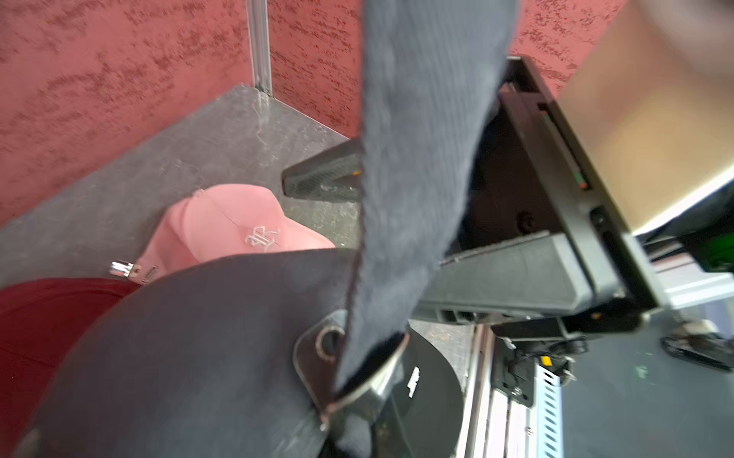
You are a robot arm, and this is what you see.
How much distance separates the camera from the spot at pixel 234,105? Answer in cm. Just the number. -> 62.1
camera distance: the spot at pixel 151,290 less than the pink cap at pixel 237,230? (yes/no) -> Yes.
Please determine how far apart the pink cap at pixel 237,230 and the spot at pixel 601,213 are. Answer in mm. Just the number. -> 416
